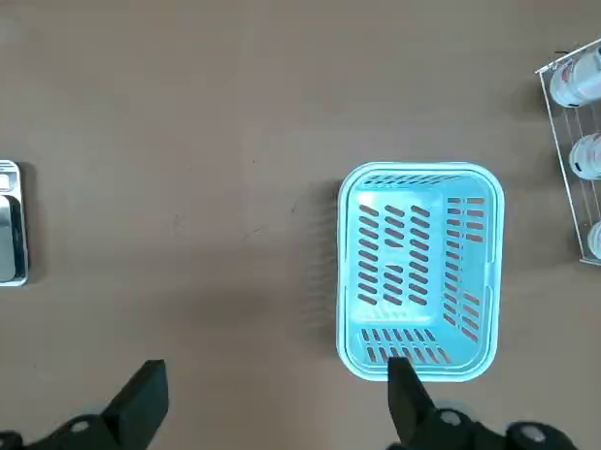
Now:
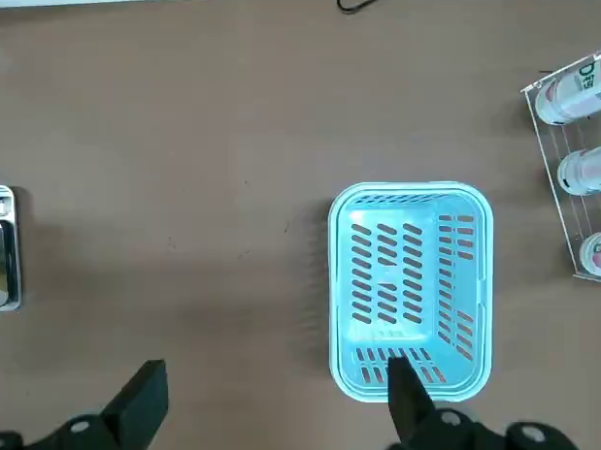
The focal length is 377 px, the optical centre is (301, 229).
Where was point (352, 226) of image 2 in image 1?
[360, 207]
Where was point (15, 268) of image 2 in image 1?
[21, 244]
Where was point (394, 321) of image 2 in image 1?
[400, 303]
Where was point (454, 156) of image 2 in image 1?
[465, 138]
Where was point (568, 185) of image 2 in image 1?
[580, 169]
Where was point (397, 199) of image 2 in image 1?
[407, 180]
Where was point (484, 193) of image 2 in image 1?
[496, 175]
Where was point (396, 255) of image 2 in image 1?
[403, 237]
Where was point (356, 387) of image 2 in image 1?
[362, 366]
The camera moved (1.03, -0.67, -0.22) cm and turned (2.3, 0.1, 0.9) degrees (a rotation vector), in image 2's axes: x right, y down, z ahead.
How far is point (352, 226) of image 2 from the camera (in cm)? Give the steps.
In image 1: (360, 207)
Lens distortion: small
Corrected for the turn = (360, 207) rotated by (-2.3, -0.1, -0.9) degrees = (359, 221)
Shift in x = 359 - 352 = 7 px, too small to triangulate
Estimated depth: about 60.8 cm
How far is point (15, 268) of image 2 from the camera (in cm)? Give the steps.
In image 1: (21, 244)
Lens distortion: small
Corrected for the turn = (21, 244) rotated by (-2.3, -0.1, -0.9) degrees = (20, 264)
Shift in x = 20 - 15 = 5 px, too small to triangulate
Estimated depth: about 60.4 cm
